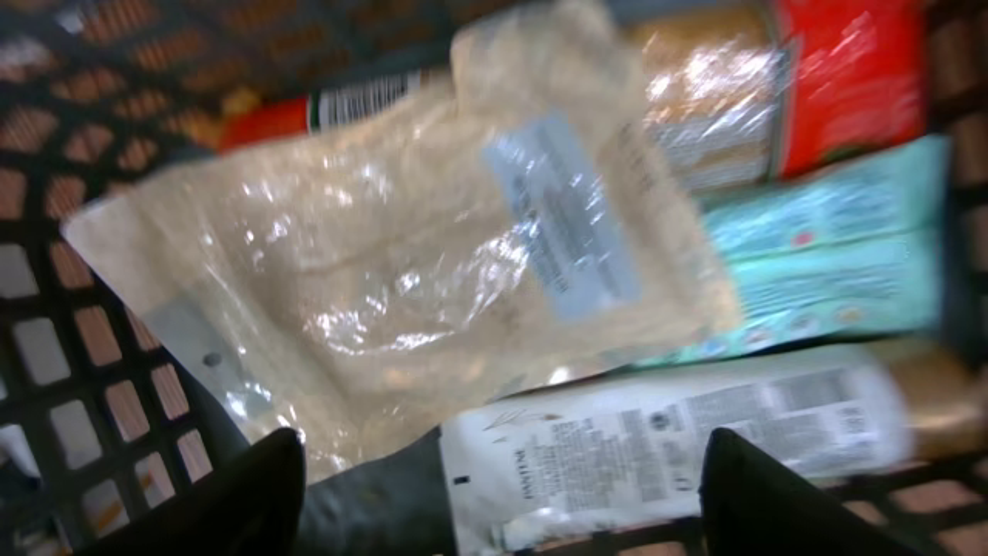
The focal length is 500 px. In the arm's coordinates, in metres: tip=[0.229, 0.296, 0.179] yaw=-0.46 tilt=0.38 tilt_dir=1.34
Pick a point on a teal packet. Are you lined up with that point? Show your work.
Teal packet: pixel (828, 244)
Spot straight below the gripper: (516, 346)
Gap right in the image ~ 0.120 m
Gap up in the image ~ 0.040 m
Image right, in the arm's axes = (cos(yaw), sin(yaw)) = (cos(-0.46), sin(-0.46)) = (0.896, -0.444)
Image up, in the arm's axes = (-sin(yaw), cos(yaw)) = (0.444, 0.896)
Move = gap right * image right + gap up * image up = 0.120 * (0.896, -0.444) + 0.040 * (0.444, 0.896) = (0.125, -0.017) m
Goal = tip + move = (0.229, 0.296) + (0.125, -0.017) = (0.354, 0.279) m
Distance to move = sqrt(0.125**2 + (-0.017)**2) = 0.126 m
Lined up (within 0.02 m)? 0.126 >= 0.02, so no
